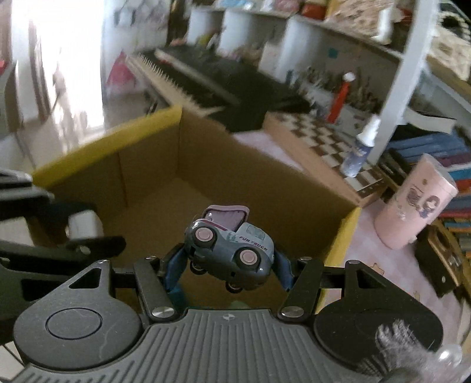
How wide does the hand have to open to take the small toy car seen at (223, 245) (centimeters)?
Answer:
About 5.2cm, judging by the image.
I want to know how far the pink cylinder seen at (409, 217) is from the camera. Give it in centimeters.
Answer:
I'd estimate 26.8cm.
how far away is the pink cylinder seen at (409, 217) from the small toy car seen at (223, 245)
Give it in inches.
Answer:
I'd say 13.2in.
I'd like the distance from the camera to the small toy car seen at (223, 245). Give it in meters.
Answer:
The small toy car seen at (223, 245) sits about 0.120m away.
